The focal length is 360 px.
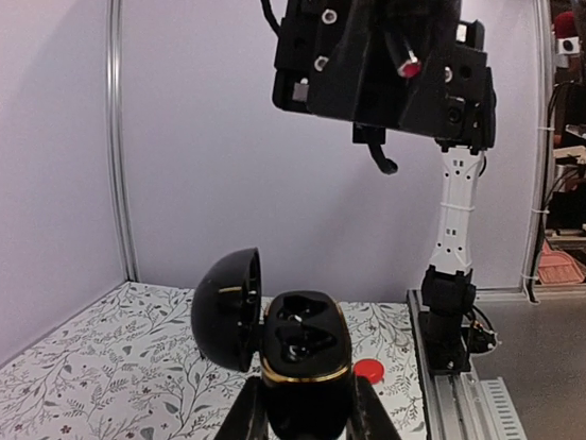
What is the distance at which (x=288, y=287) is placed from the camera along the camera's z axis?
859 millimetres

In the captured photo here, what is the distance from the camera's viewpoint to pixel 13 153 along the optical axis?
0.55m

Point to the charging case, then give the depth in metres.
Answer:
(305, 367), 0.077 metres

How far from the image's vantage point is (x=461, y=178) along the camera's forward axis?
48.6 cm

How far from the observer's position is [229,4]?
0.72 metres

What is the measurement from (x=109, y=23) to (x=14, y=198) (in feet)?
1.68

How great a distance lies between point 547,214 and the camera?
667 mm

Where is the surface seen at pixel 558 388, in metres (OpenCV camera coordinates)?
(0.405, 0.264, 0.412)

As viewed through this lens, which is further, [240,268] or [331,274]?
[331,274]

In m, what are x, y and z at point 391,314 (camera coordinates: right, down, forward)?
(0.199, 0.193, 0.705)

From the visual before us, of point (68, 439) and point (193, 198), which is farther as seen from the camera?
point (193, 198)

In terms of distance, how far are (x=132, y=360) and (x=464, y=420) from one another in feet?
1.74

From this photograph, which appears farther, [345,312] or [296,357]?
[345,312]

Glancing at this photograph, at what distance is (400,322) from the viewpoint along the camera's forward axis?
0.67 metres

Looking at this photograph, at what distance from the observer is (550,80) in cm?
59.5

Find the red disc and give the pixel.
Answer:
(367, 370)

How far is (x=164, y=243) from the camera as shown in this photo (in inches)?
35.67

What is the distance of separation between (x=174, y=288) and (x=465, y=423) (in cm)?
70.1

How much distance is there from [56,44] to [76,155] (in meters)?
0.26
